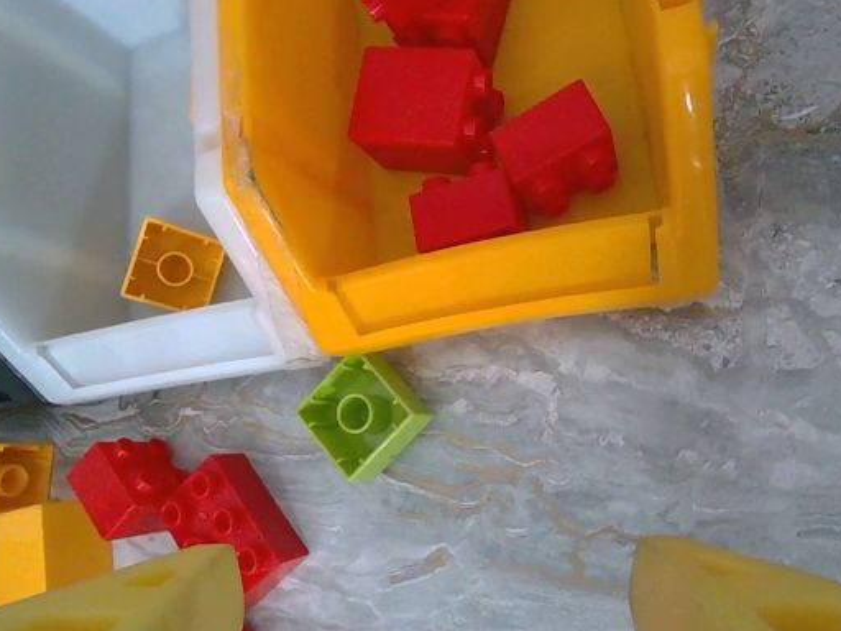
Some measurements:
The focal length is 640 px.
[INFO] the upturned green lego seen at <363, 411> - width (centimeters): 4
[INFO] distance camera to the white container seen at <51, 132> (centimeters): 26
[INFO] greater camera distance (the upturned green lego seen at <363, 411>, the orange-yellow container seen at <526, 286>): upturned green lego
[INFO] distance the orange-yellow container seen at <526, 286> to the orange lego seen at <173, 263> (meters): 0.14
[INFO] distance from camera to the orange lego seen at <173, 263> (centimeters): 25
